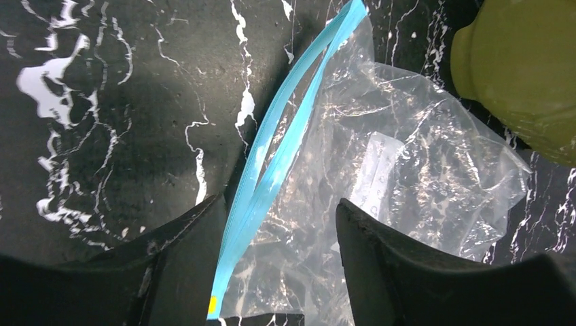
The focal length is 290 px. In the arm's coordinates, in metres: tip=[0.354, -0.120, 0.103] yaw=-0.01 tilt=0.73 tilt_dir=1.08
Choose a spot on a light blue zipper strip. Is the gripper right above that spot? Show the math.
Light blue zipper strip: at (253, 200)
Going straight down, the gripper lands at: (258, 183)
Gap right in the image ≈ -0.003 m
Gap up in the image ≈ -0.012 m
Image right, in the arm's axes = (cos(yaw), sin(yaw)) = (cos(-0.01), sin(-0.01)) = (1.000, -0.010)
Image up, in the arm's axes = (-sin(yaw), cos(yaw)) = (0.010, 1.000)
Move = gap right × image right + gap up × image up = -0.003 × (1.000, -0.010) + (-0.012) × (0.010, 1.000) = (-0.003, -0.012) m
New position = tip + move = (0.354, -0.120) + (-0.003, -0.012) = (0.351, -0.132) m
Length of the move = √((-0.003)² + (-0.012)²) = 0.012 m
Lined up (within 0.02 m)? 0.012 < 0.02, so yes
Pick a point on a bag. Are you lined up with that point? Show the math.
Bag: at (384, 146)
Going straight down, the gripper lands at: (258, 183)
Gap right in the image ≈ 0.142 m
Gap up in the image ≈ 0.005 m
Image right, in the arm's axes = (cos(yaw), sin(yaw)) = (cos(-0.01), sin(-0.01)) = (1.000, -0.010)
Image up, in the arm's axes = (-sin(yaw), cos(yaw)) = (0.010, 1.000)
Move = gap right × image right + gap up × image up = 0.142 × (1.000, -0.010) + 0.005 × (0.010, 1.000) = (0.142, 0.004) m
New position = tip + move = (0.354, -0.120) + (0.142, 0.004) = (0.496, -0.116) m
Length of the move = √(0.142² + 0.004²) = 0.142 m
Lined up (within 0.02 m)? 0.142 ≥ 0.02, so no
